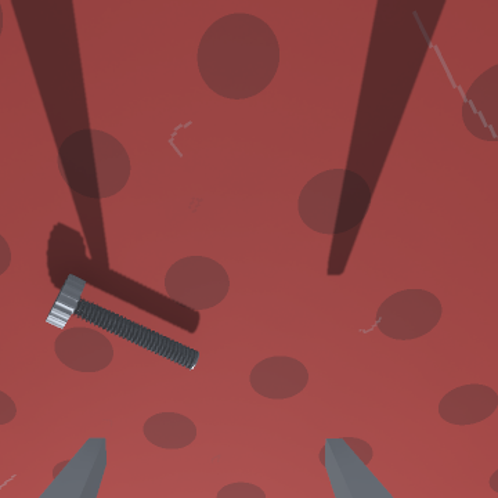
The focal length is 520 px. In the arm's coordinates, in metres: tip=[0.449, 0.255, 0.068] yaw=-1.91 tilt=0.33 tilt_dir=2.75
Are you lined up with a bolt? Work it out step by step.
Bolt: pixel (115, 324)
Spot straight below the gripper: (215, 366)
Offset right in the image ≈ -0.028 m
Offset up in the image ≈ 0.024 m
Image right, in the arm's axes = (cos(yaw), sin(yaw)) = (cos(-1.91), sin(-1.91)) = (-0.333, -0.943)
Image up, in the arm's axes = (-sin(yaw), cos(yaw)) = (0.943, -0.333)
Move = offset right × image right + offset up × image up = -0.028 × (-0.333, -0.943) + 0.024 × (0.943, -0.333) = (0.032, 0.018) m
Target = tip + move = (0.449, 0.255) + (0.032, 0.018) = (0.481, 0.273) m
Distance to move = √(0.032² + 0.018²) = 0.037 m
Lined up (within 0.02 m)? 0.037 ≥ 0.02, so no
